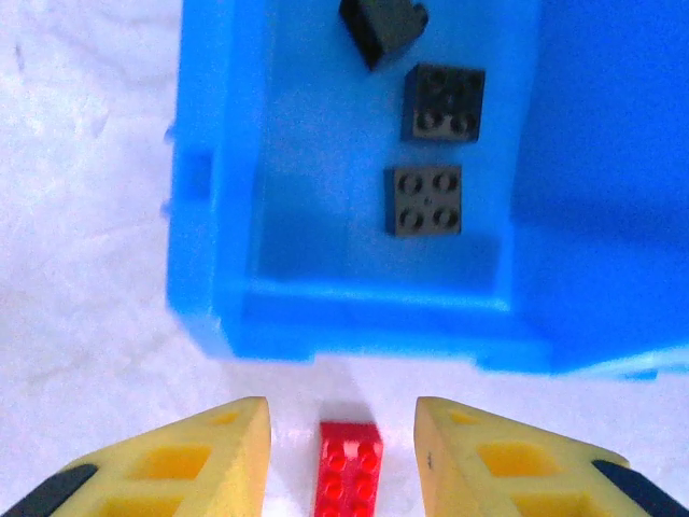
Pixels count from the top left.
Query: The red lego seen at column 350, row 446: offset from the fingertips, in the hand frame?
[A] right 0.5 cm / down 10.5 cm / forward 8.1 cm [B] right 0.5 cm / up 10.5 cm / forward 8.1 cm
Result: A
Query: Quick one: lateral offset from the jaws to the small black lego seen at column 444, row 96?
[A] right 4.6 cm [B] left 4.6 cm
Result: A
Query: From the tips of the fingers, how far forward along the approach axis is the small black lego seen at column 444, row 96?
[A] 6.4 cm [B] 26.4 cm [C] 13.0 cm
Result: C
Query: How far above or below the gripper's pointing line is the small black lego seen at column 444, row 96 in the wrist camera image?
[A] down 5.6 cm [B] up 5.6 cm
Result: B
